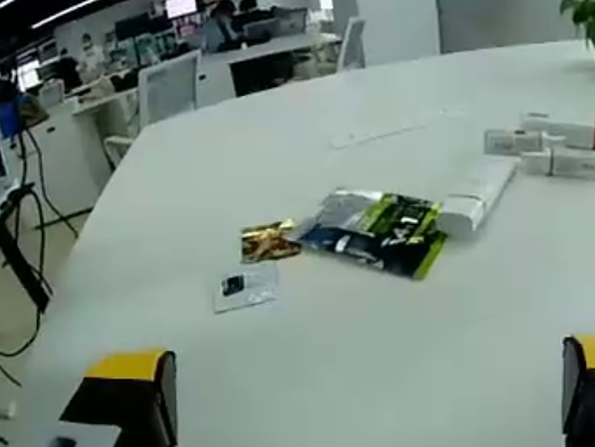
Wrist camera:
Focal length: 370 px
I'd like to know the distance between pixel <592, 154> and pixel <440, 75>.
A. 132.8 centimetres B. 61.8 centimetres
B.
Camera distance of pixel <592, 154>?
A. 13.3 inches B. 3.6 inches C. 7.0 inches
A.
